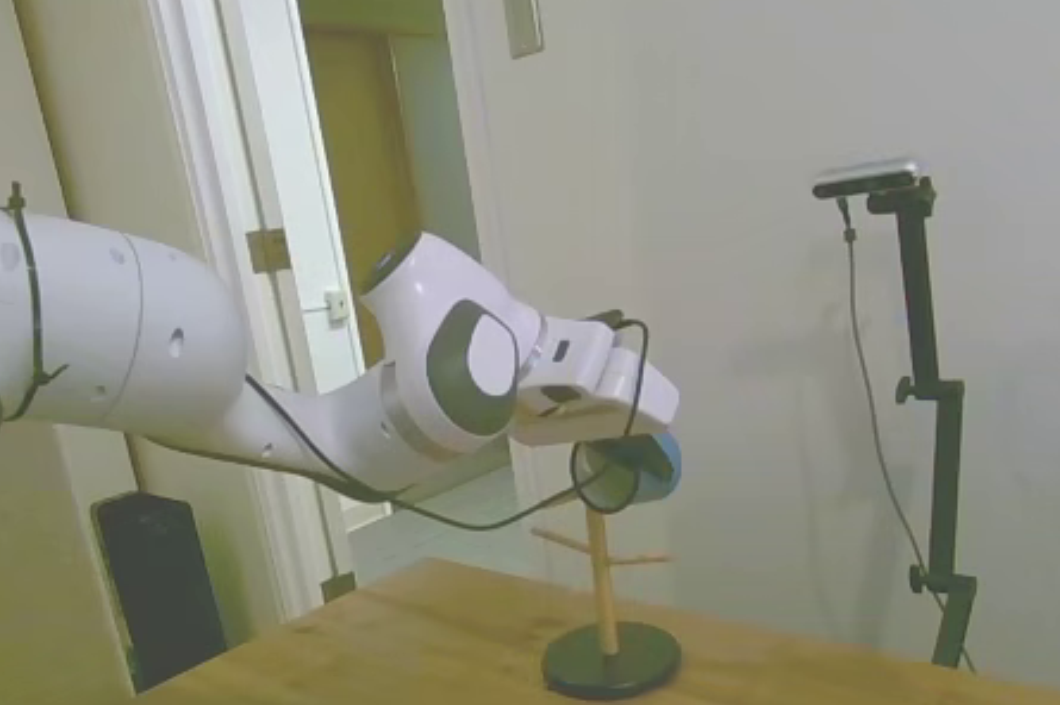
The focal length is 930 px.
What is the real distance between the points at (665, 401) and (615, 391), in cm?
5.0
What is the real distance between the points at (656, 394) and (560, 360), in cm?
8.4
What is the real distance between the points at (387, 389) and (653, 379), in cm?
22.1
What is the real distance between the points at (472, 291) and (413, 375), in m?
0.097
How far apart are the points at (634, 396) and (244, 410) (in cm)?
30.0
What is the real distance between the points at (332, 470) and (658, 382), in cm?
27.3
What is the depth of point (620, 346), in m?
0.768
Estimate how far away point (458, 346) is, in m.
0.672
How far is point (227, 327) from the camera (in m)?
0.540
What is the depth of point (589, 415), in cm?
81.7
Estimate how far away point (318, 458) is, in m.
0.713
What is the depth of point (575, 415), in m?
0.827
